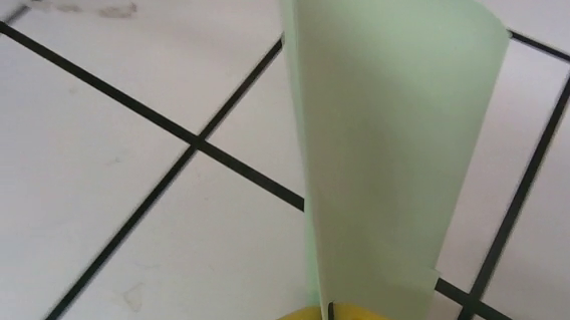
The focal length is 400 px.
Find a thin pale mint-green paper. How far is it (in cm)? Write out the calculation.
Pixel: (395, 57)
Edges: (299, 138), (483, 119)
Apparent size = √((483 - 299)² + (138 - 119)²) = 185 px
Physical size ≈ 6.4 cm
Distance = focal length × physical size / apparent size = 400 × 6.4 / 185 = 13.8 cm
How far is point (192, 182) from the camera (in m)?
0.129
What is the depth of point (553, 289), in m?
0.114
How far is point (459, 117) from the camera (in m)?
0.137
